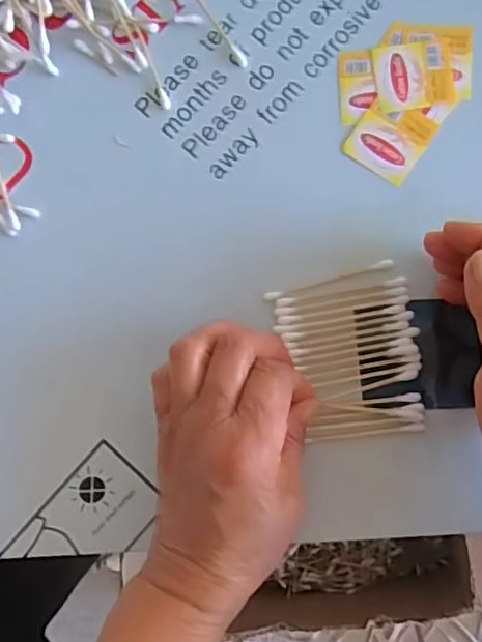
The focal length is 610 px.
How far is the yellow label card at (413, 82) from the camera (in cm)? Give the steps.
Edge pixels: (374, 79), (452, 79)
Real span ≈ 4.5 cm
Span in the image = 452 − 374 = 78 px
Depth = focal length × real span ÷ span in the image = 610 × 4.5 ÷ 78 = 35.2 cm
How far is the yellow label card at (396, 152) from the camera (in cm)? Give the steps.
Edge pixels: (420, 111), (377, 175)
Real span ≈ 4.4 cm
Span in the image = √((420 − 377)² + (175 − 111)²) = 77 px
Depth = focal length × real span ÷ span in the image = 610 × 4.4 ÷ 77 = 34.9 cm
